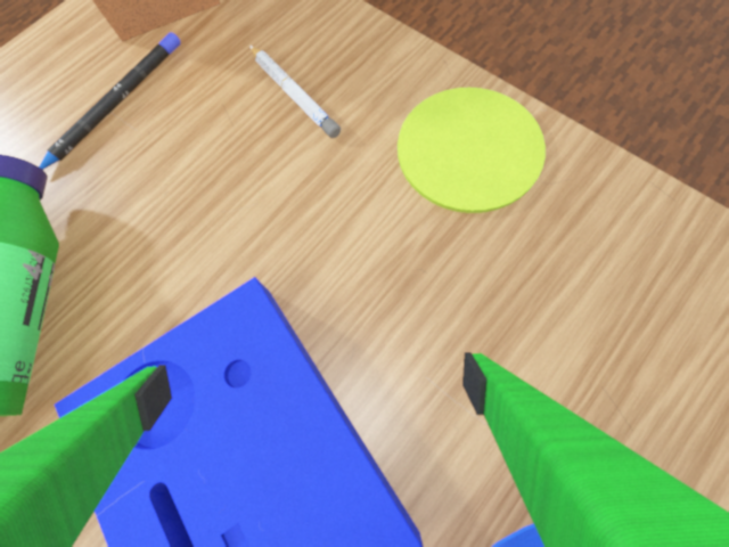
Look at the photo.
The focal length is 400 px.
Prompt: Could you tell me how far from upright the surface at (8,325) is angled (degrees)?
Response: 14 degrees

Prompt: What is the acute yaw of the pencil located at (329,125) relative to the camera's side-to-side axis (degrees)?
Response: 51 degrees

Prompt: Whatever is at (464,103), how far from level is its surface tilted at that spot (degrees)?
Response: 0 degrees

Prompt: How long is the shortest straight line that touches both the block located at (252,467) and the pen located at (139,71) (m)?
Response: 0.153 meters

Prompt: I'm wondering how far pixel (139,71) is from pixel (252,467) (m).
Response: 0.265 meters

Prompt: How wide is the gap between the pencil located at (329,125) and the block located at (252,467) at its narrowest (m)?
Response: 0.103 meters

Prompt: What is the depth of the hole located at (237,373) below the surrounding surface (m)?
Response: 0.006 meters

